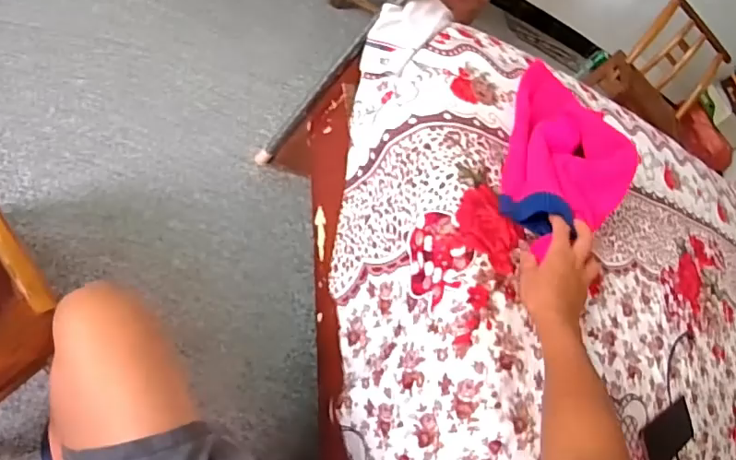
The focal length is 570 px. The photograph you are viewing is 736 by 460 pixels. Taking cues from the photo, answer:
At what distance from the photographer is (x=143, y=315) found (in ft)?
1.66

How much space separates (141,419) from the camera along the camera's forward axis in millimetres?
464

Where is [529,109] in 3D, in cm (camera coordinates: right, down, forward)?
(25.4, -18.5, 84.0)

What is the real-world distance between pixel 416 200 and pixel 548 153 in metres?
0.20

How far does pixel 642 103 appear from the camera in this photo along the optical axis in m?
1.82

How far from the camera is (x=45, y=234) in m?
0.88

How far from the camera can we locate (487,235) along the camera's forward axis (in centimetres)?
70.5

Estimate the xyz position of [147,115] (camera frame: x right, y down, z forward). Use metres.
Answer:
(-0.447, -0.243, 1.097)

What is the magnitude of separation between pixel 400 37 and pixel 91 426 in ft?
2.22

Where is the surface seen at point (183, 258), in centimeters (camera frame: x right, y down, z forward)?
(-33.9, 5.1, 100.9)

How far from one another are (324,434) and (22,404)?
48.4 cm

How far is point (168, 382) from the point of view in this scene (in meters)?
0.49

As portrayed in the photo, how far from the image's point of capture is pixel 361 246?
0.82 meters

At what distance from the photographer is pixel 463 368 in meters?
0.62

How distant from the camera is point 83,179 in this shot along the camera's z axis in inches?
38.15
